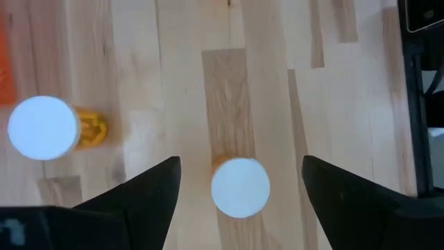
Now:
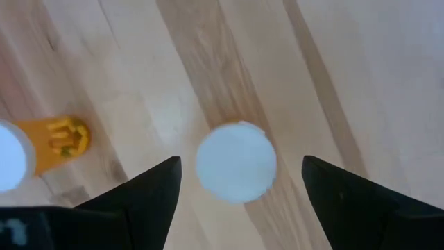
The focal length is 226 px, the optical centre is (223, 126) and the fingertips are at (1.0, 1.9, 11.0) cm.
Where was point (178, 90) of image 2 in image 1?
[196, 120]
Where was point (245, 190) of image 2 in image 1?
[244, 209]
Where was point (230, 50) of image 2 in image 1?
[244, 104]
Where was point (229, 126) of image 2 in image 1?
[240, 159]
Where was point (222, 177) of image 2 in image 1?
[228, 194]
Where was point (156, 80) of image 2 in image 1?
[181, 106]
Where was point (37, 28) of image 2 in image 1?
[98, 33]
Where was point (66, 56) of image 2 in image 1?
[113, 64]
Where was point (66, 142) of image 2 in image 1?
[86, 132]
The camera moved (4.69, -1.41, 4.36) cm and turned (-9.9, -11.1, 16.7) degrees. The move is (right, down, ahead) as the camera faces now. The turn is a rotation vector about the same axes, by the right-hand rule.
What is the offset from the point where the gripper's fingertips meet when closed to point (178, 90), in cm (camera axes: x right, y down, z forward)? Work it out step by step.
Match in image 1: (196, 120)
Lens distortion: small
With the camera's turn undone = (196, 120) rotated by (9.9, 11.1, -16.7) degrees = (233, 83)
Disparity in x = 233 − 178 = 55 px
Pixels from centre = 233 − 223 = 10 px
Depth = (focal length × move right − pixels from centre × move ahead) / disparity = (226 × 4.69 − 10 × 4.36) / 55 = (1059.94 − 43.6) / 55 = 1016.34 / 55 = 18.5 cm
Right of the camera = (x − centre x) × depth / focal length = (178 − 223) × 18.5 / 226 = -3.7 cm
Down from the camera = (y − centre y) × depth / focal length = (90 − 126) × 18.5 / 226 = -2.9 cm
Offset = (right, down, depth) − fingertips = (-3.7, -2.9, 18.5) − (1.0, 1.9, 11.0) = (-4.7, -4.8, 7.5) cm
Would the fingertips close on that exact spot? no
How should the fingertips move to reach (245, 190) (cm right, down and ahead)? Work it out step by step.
Match in image 1: (244, 209)
Lens distortion: small
With the camera's turn undone = (244, 209) rotated by (9.9, 11.1, -16.7) degrees = (305, 154)
Disparity in x = 305 − 245 = 60 px
Pixels from centre = 305 − 223 = 82 px
Depth = (focal length × move right − pixels from centre × move ahead) / disparity = (226 × 4.69 − 82 × 4.36) / 60 = (1059.94 − 357.52) / 60 = 702.42 / 60 = 11.7 cm
Right of the camera = (x − centre x) × depth / focal length = (245 − 223) × 11.7 / 226 = 1.1 cm
Down from the camera = (y − centre y) × depth / focal length = (190 − 126) × 11.7 / 226 = 3.3 cm
Offset = (right, down, depth) − fingertips = (1.1, 3.3, 11.7) − (1.0, 1.9, 11.0) = (0.1, 1.4, 0.7) cm
Would the fingertips close on that exact spot? maybe
